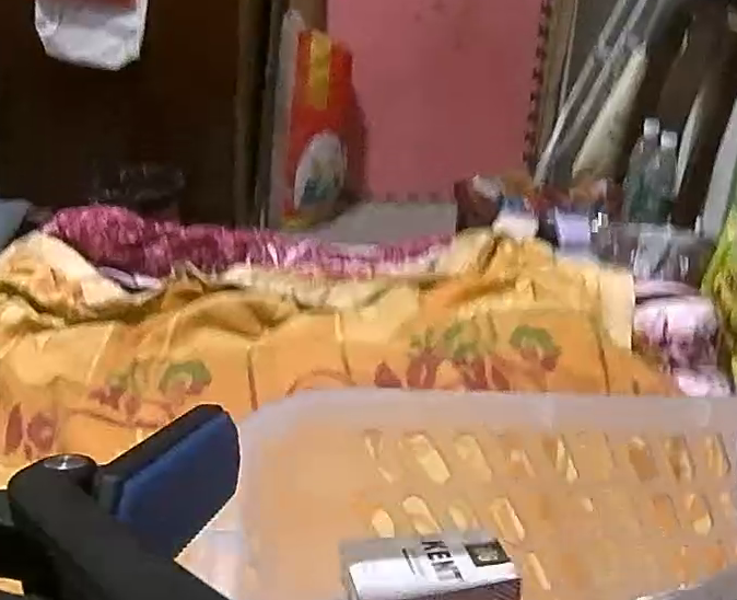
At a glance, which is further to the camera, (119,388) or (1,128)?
(1,128)

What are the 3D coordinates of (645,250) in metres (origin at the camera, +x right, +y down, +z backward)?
(0.475, -0.082, -1.347)

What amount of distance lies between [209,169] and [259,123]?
0.768 feet

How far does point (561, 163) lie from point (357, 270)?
0.840m

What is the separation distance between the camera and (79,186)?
7.682ft

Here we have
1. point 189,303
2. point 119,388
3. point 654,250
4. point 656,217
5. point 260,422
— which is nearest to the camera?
point 260,422

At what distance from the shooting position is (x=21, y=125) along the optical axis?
2.260m

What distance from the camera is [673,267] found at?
129.7 centimetres

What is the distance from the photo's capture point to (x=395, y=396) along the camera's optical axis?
0.286 m

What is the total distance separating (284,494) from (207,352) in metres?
0.735

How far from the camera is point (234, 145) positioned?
7.585ft

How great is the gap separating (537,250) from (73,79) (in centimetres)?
160.1

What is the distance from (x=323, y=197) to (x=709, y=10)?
1408mm

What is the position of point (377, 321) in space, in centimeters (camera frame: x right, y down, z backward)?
(1.2, 2.7, -104.6)

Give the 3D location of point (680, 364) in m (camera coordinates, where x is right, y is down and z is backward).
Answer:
(0.395, 0.086, -0.988)

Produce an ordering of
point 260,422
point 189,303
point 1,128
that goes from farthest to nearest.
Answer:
point 1,128, point 189,303, point 260,422

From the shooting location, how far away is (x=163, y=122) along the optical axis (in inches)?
89.46

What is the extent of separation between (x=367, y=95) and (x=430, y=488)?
246.4 centimetres

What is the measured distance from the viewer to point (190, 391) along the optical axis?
91.6 cm

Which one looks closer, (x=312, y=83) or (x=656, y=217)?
(x=656, y=217)

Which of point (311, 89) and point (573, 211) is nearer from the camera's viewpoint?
point (573, 211)

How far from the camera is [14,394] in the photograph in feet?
3.016

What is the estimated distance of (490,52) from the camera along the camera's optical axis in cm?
260.5
